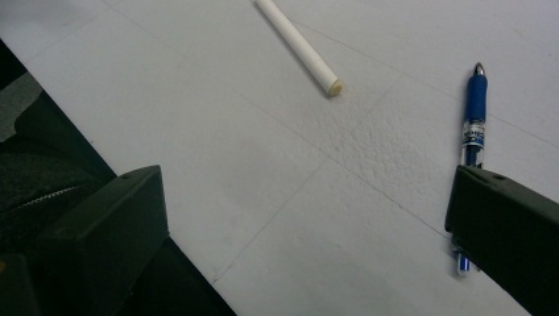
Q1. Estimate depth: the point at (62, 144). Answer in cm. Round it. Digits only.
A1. 25

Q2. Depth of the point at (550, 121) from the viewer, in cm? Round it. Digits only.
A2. 19

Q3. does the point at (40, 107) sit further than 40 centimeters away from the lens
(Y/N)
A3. N

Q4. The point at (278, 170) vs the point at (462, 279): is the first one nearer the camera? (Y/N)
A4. N

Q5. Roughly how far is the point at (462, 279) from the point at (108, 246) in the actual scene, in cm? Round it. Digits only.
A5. 17

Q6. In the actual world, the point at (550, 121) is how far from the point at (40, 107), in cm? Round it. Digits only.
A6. 43

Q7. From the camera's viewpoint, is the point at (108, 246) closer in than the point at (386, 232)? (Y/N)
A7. Y

